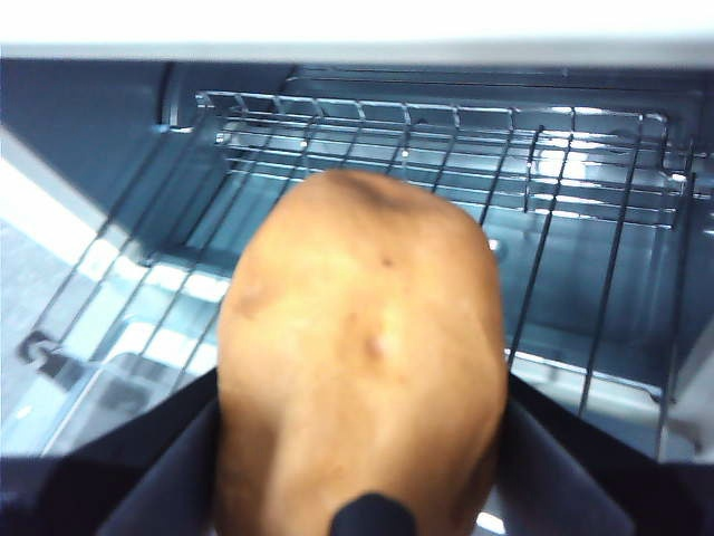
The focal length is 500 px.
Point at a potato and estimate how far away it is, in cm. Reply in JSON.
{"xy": [363, 370], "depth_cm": 8.1}
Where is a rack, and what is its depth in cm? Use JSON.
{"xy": [446, 146], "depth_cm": 27.7}
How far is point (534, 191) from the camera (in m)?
0.249
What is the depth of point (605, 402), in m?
0.181
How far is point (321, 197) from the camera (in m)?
0.094
